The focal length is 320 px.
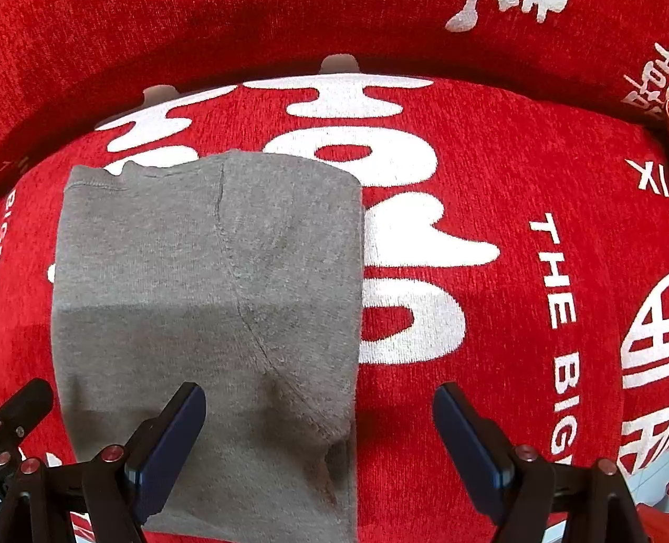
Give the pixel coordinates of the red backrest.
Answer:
[221, 21]

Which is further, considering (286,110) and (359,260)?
(286,110)

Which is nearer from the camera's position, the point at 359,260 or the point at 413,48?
the point at 359,260

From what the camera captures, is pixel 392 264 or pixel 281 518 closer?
pixel 281 518

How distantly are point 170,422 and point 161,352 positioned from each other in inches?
3.92

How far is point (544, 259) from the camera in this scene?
235mm

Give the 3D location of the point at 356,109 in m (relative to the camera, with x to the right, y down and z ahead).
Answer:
(0.022, -0.150, 0.273)

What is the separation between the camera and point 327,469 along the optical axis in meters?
0.15

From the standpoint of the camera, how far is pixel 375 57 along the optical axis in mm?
274

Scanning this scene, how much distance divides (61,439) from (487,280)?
0.40 metres

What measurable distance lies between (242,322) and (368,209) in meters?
0.13

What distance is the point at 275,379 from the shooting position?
0.531 ft

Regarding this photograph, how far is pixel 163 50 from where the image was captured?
211 mm

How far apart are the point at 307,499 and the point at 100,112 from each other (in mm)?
423

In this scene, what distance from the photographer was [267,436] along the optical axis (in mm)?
152

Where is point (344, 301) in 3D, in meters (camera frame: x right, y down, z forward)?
(0.006, 0.016, 0.176)

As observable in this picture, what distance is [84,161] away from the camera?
0.27m

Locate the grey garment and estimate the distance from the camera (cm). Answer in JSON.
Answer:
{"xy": [210, 310], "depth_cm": 17.1}

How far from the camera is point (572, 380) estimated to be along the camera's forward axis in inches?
8.27
